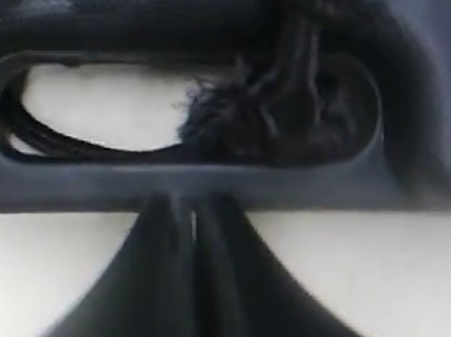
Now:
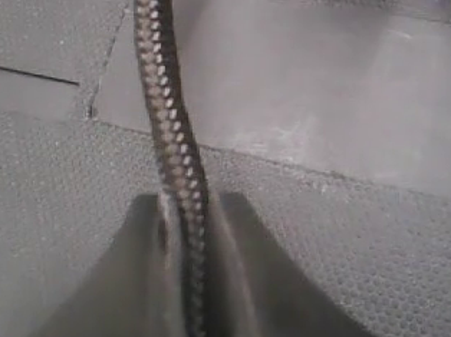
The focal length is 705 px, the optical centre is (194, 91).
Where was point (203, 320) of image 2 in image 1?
on the gripper
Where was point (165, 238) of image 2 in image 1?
on the gripper
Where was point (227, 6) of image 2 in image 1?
out of view
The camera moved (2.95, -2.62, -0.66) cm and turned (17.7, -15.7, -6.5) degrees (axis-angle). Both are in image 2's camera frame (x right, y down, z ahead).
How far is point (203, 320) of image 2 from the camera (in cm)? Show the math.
Match in image 1: it moves with the camera, so can't triangulate
Depth by eye: about 10.2 cm
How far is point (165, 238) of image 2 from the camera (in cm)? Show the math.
Match in image 1: it moves with the camera, so can't triangulate
Depth by eye: about 9.7 cm
